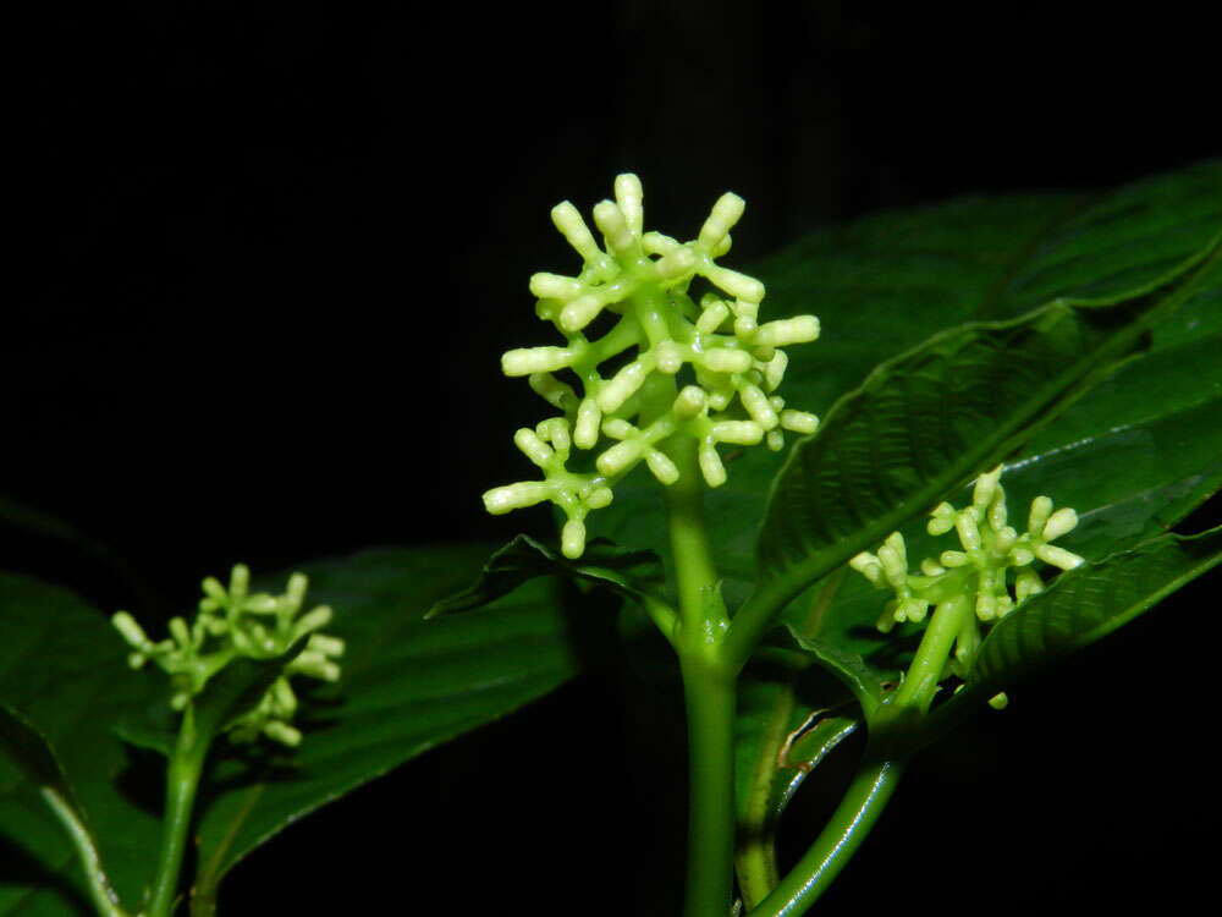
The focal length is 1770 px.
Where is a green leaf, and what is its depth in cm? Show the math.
Location: (937, 428)
Edge pixels: (761, 549), (1198, 270)
Size in the image = √((1198 − 761)² + (549 − 270)²) = 518 px
Physical size ≈ 4.6 cm
Distance = focal length × physical size ÷ size in the image = 1770 × 4.6 ÷ 518 = 15.7 cm
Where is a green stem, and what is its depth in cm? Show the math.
Location: (932, 654)
Edge pixels: (908, 707), (961, 596)
Size in the image = √((961 − 908)² + (707 − 596)²) = 123 px
Physical size ≈ 1.2 cm
Distance = focal length × physical size ÷ size in the image = 1770 × 1.2 ÷ 123 = 17.3 cm
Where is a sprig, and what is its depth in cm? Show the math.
Location: (656, 361)
Edge pixels: (561, 544), (741, 199)
Size in the image = √((741 − 561)² + (544 − 199)²) = 389 px
Physical size ≈ 3.7 cm
Distance = focal length × physical size ÷ size in the image = 1770 × 3.7 ÷ 389 = 16.8 cm
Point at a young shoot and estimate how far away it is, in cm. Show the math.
Location: (964, 580)
Edge pixels: (898, 702), (1042, 497)
Size in the image = √((1042 − 898)² + (702 − 497)²) = 251 px
Physical size ≈ 2.6 cm
Distance = focal length × physical size ÷ size in the image = 1770 × 2.6 ÷ 251 = 18.3 cm
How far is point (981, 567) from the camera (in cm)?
18.1
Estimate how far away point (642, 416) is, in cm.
17.3
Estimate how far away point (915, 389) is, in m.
0.156
